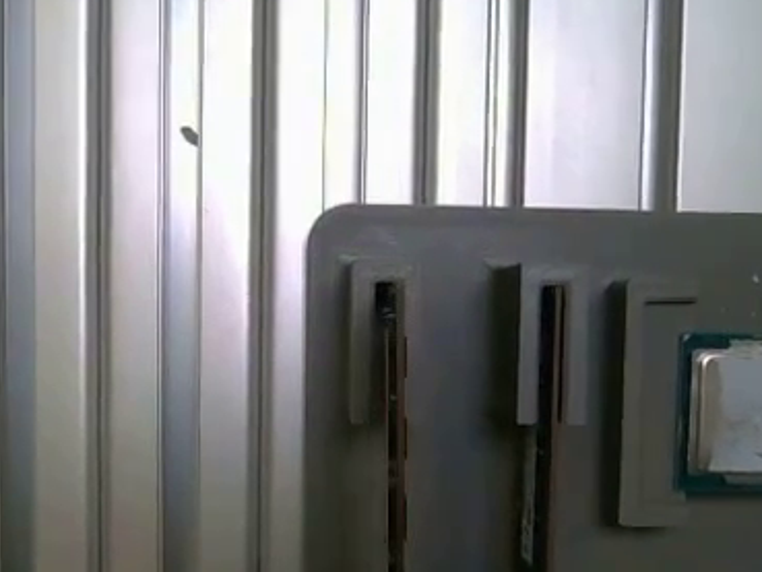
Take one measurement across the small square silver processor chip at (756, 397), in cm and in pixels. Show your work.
True size ≈ 3.2 cm
Endpoints: (753, 480), (759, 342)
Size in pixels = √((759 - 753)² + (480 - 342)²) = 138 px
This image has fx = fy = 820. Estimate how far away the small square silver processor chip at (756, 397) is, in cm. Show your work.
Distance = focal length × true size / size in pixels = 820 × 3.2 / 138 = 19.0 cm
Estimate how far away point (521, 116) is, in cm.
20.0
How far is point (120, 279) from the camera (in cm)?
19.8
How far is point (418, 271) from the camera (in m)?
0.192
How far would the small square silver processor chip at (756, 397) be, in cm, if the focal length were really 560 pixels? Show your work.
Distance = focal length × true size / size in pixels = 560 × 3.2 / 138 = 13.0 cm
